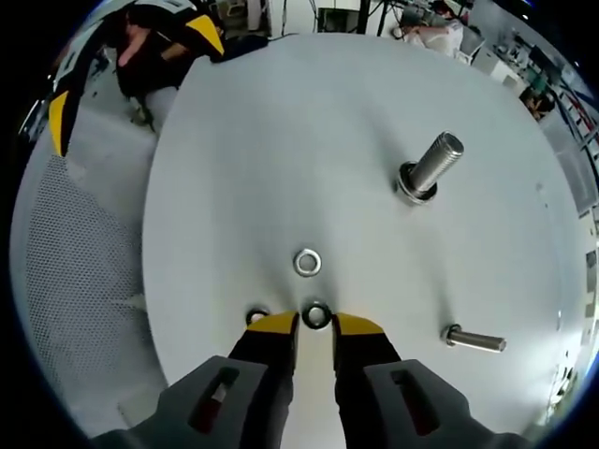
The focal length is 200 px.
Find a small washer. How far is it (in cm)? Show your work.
Location: (306, 253)
Edge pixels: (293, 262), (321, 262)
Apparent span = 321 - 293 = 28 px
Real span: about 1.9 cm
Depth = focal length * real span / apparent span = 200 * 1.9 / 28 = 13.6 cm
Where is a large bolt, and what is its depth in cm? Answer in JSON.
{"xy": [416, 178], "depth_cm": 12.4}
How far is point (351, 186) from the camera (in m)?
0.150
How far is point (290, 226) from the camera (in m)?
0.141
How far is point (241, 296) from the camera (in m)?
0.126
